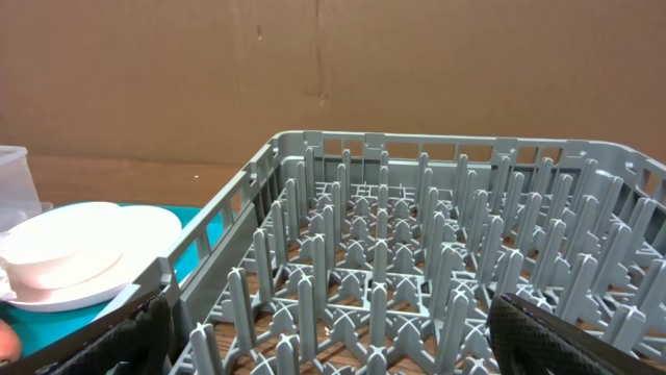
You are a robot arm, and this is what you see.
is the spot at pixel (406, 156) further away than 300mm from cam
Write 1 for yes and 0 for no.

1

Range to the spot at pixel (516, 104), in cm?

~53.4cm

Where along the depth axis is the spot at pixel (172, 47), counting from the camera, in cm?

~59.6cm

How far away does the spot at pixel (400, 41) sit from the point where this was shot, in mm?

~525mm

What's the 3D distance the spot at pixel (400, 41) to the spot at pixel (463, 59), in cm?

~10.2cm

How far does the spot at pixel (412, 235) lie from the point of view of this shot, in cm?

~42.3cm

